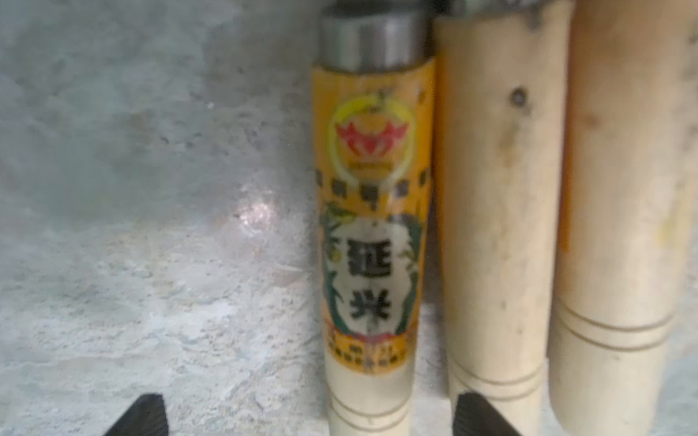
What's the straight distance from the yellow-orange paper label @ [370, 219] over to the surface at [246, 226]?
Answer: Approx. 37 mm
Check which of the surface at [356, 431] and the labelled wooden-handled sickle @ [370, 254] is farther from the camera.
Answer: The surface at [356, 431]
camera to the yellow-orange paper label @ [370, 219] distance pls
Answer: Approx. 69 mm
